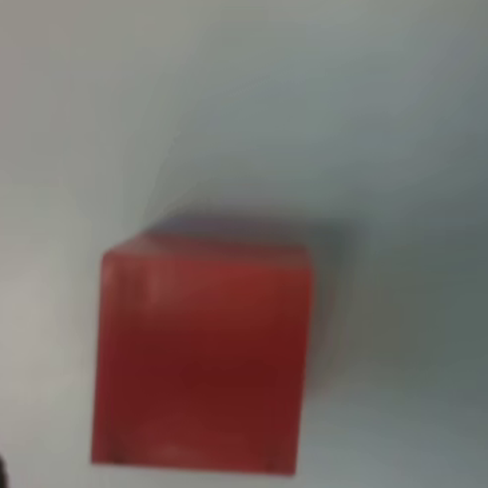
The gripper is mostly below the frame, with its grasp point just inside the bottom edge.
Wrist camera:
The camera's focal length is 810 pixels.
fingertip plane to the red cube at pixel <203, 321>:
0.04 meters
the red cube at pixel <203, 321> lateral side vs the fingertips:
left
